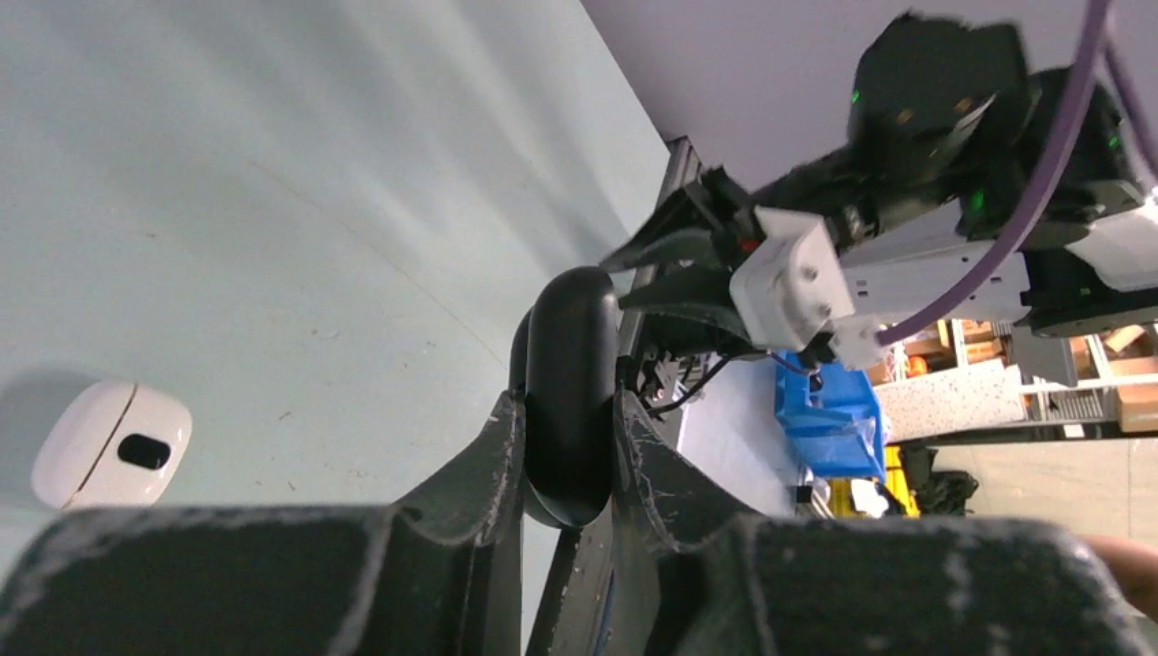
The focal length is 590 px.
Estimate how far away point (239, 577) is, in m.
0.032
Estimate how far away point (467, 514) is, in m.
0.077
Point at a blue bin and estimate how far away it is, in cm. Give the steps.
Position in the image: (830, 417)
Endpoints: (779, 422), (882, 422)
Span in pixels = 882 − 779 = 103 px
True span ≈ 14.7 cm
Depth = focal length × true span ÷ span in pixels = 590 × 14.7 ÷ 103 = 84.2 cm
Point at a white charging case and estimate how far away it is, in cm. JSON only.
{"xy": [109, 454], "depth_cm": 23.2}
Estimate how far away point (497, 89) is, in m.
0.508
